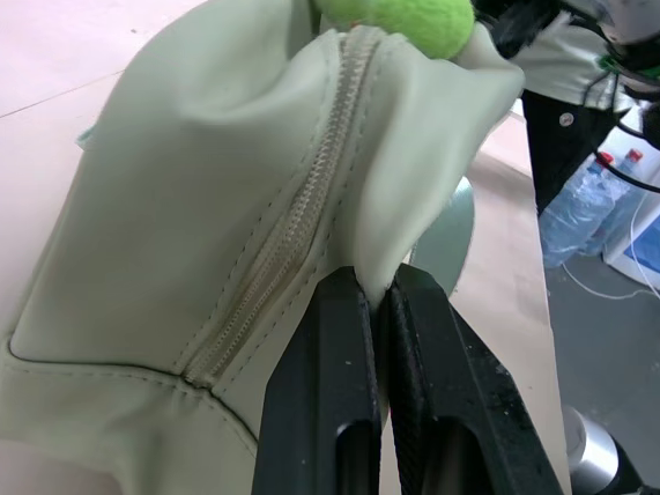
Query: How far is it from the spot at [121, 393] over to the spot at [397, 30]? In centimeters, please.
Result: 11.4cm.
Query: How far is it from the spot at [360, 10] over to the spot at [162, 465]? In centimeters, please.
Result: 12.7cm.
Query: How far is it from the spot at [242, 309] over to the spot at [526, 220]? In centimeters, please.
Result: 38.3cm.
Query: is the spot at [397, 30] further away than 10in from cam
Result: No.
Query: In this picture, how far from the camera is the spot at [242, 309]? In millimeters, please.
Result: 102mm.
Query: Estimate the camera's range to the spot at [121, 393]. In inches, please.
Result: 4.3in.
